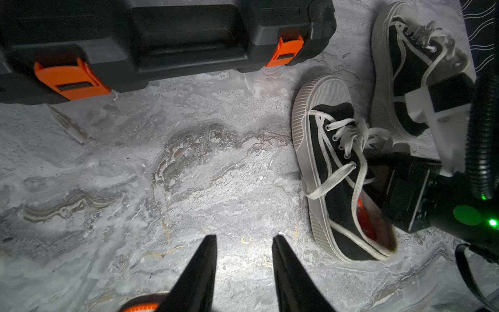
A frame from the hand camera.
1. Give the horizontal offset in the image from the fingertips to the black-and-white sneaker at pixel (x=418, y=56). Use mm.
260 mm to the right
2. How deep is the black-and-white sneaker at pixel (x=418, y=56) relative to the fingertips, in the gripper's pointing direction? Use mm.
Approximately 227 mm
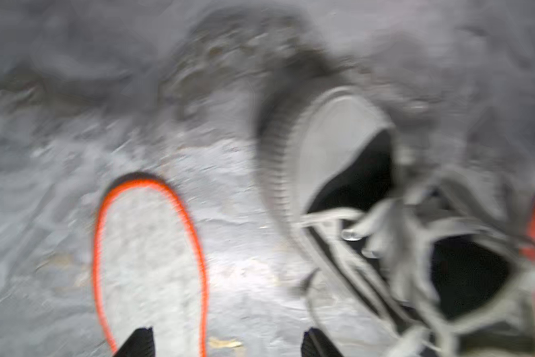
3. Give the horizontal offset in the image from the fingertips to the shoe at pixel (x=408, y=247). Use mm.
94 mm to the right
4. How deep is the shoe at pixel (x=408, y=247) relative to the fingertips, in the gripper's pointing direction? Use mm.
Approximately 52 mm
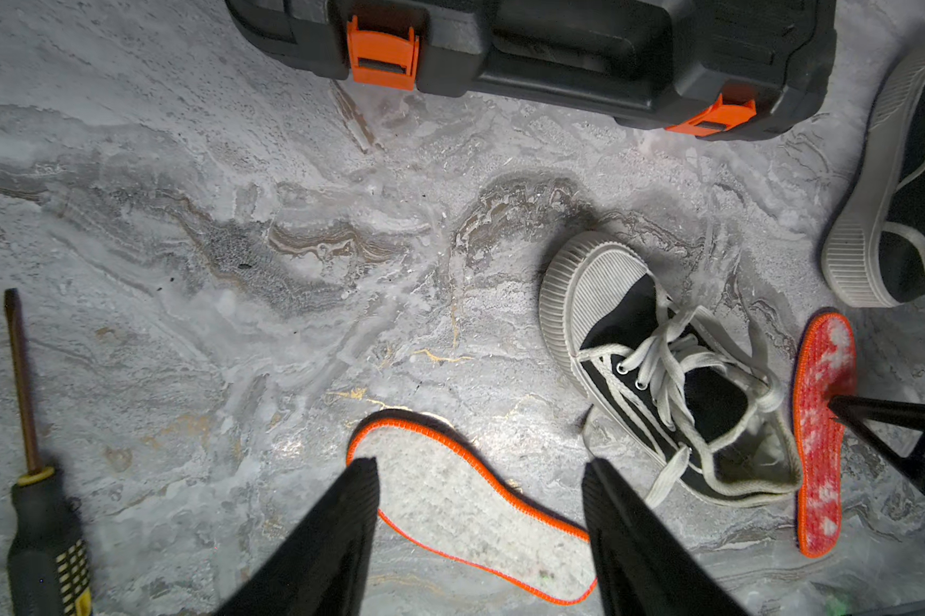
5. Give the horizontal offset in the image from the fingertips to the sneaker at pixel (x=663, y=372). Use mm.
118 mm to the right
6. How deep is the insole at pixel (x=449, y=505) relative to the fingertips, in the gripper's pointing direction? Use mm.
Approximately 109 mm
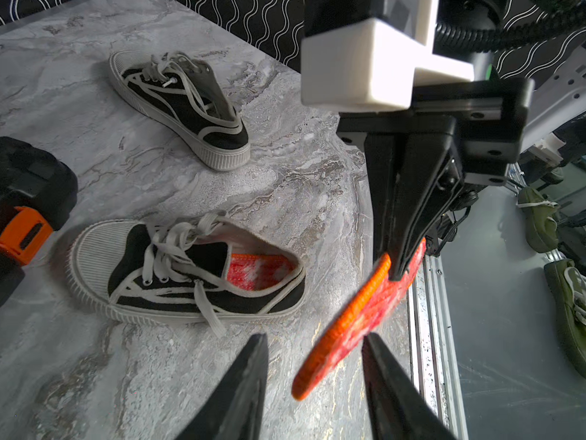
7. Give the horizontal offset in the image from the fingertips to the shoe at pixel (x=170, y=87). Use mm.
199 mm to the left
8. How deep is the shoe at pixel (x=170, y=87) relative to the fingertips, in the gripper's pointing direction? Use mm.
Approximately 305 mm
